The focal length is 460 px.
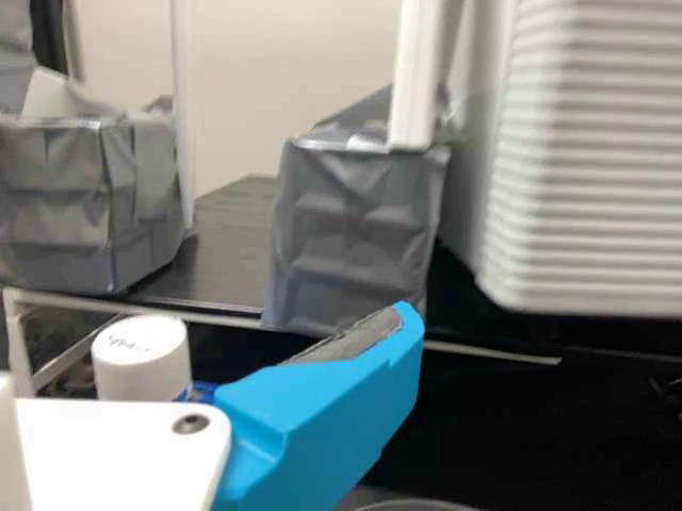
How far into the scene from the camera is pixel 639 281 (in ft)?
0.71

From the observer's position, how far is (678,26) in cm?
18.2

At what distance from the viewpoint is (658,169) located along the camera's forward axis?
199mm

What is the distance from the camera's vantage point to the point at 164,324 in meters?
0.23

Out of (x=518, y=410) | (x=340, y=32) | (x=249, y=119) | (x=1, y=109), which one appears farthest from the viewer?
(x=249, y=119)

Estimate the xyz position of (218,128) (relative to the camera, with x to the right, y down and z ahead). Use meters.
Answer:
(-0.236, -0.250, 0.907)

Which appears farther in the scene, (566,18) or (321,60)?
(321,60)

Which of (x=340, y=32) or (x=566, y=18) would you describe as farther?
(x=340, y=32)

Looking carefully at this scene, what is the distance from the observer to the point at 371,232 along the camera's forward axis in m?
0.24

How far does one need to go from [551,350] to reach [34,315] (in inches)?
14.54

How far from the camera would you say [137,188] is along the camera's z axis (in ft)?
1.05

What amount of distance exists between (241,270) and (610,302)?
254 mm

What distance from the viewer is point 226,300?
317 mm

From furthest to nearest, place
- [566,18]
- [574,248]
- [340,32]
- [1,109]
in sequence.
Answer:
[340,32] > [1,109] > [574,248] > [566,18]

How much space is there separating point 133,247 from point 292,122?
59.9 centimetres

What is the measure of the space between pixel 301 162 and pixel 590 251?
14.4cm

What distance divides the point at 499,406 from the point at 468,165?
296mm

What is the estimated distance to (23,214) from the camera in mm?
305

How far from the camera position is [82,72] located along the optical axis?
901mm

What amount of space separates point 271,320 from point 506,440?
28.0cm

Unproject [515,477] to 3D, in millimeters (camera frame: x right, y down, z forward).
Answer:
(145, 184, 390)

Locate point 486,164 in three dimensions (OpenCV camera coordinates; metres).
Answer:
(0.077, -0.048, 0.245)

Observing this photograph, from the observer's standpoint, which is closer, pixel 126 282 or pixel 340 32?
pixel 126 282
